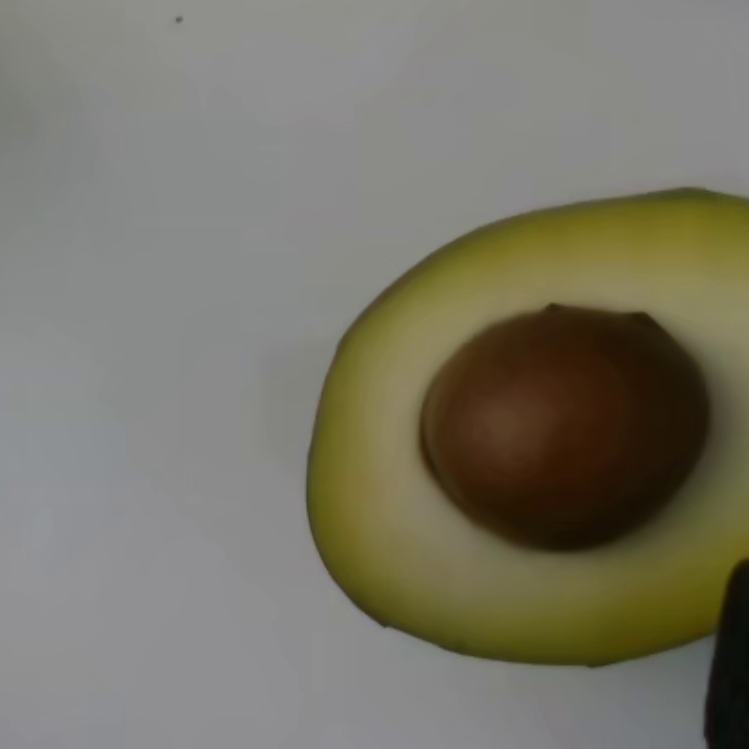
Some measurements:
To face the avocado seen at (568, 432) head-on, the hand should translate 39mm right and 5mm up.
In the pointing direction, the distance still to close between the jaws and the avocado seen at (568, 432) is 29mm.
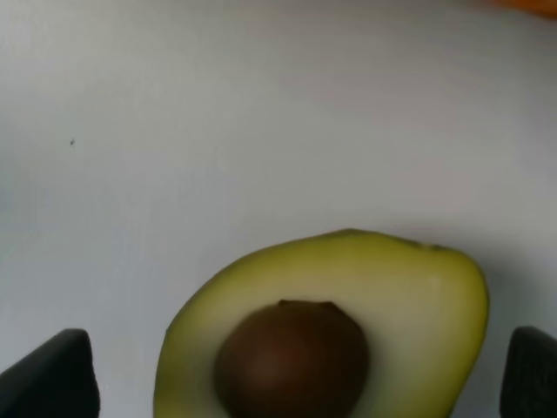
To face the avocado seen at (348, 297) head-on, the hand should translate 13mm right and 4mm up.
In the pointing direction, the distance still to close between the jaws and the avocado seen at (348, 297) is 15mm.
